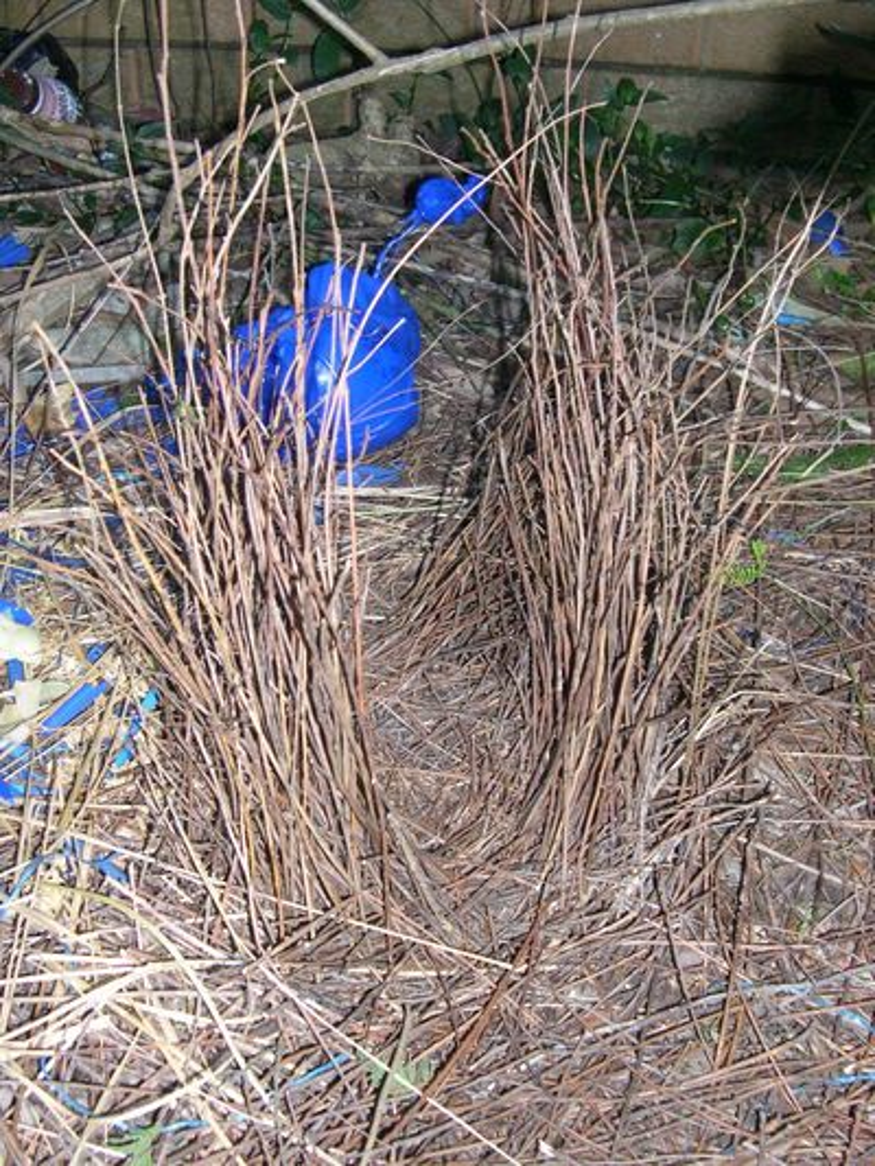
1. What is the direct line distance between the green leaf at <403, 1075> and the blue plastic fragment at <77, 698> in centimetres?
26.3
2. Nearer to camera: the blue plastic fragment at <77, 698>, or the green leaf at <403, 1075>?
green leaf
3. Tell me how long the blue plastic fragment at <77, 698> is, end to end. Use centimetres.
5.1
4. For a two-finger grasp, how wide is the blue plastic fragment at <77, 698> in centimetres?
1.1
